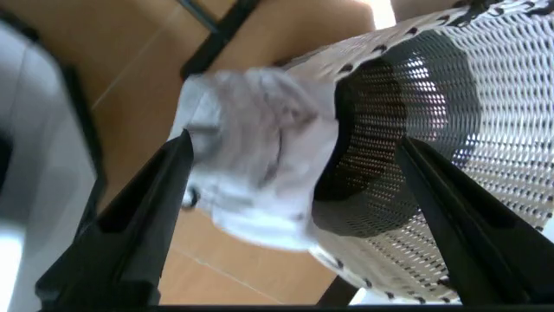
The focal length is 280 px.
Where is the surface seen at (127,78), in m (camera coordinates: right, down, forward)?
(-0.282, -0.149, 0.529)

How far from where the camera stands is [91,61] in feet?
1.643

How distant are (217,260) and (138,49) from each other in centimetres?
51.3

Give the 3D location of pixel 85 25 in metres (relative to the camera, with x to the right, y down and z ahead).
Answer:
(-0.332, -0.228, 0.482)

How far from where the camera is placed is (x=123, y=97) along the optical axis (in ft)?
1.754

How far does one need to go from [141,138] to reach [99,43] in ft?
0.605

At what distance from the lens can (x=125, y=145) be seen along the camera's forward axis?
564mm

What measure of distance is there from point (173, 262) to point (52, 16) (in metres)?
0.545

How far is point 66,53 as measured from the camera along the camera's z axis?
0.484 meters

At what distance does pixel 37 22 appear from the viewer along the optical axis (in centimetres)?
45.9

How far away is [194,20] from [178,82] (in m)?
0.123

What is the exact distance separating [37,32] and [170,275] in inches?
21.72

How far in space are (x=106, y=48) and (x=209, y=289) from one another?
0.587 metres

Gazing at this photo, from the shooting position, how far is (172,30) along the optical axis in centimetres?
53.2

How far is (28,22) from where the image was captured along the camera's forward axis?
45.6cm

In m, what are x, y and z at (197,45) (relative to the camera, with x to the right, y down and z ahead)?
(-0.155, -0.220, 0.554)

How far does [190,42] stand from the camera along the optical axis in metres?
0.549

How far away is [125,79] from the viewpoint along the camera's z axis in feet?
1.732
